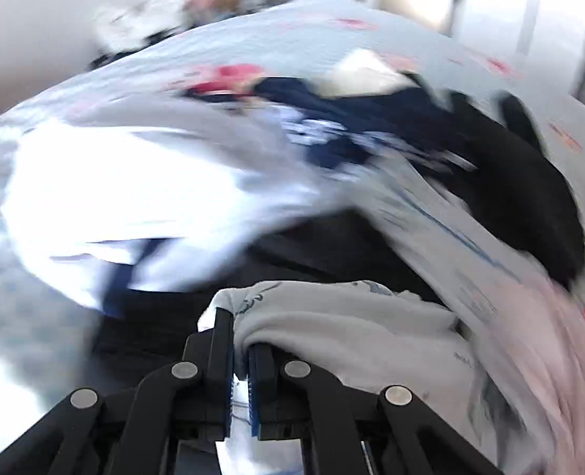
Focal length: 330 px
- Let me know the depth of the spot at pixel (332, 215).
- Depth: 23.0 centimetres.
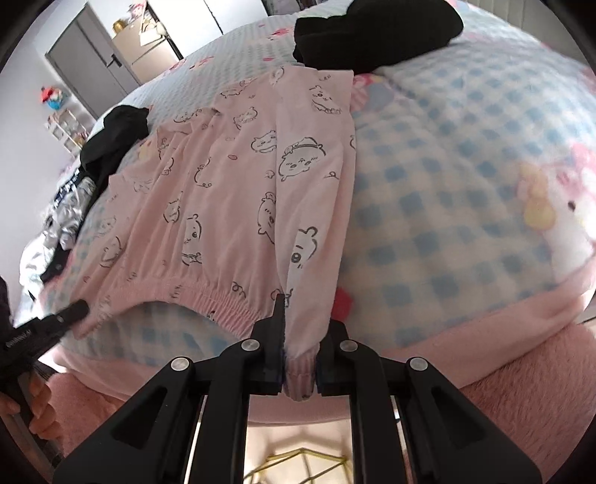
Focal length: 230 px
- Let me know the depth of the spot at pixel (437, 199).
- Depth: 13.7 centimetres.
